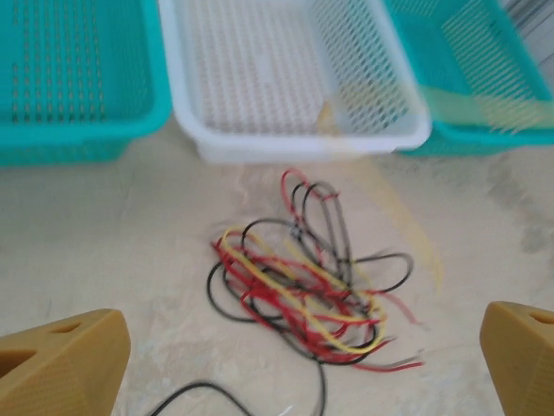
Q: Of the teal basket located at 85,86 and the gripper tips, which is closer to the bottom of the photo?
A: the gripper tips
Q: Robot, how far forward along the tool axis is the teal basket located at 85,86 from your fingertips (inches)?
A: 12.2
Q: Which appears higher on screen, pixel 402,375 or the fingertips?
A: the fingertips
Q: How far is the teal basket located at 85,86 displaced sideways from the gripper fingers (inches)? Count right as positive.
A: -8.7
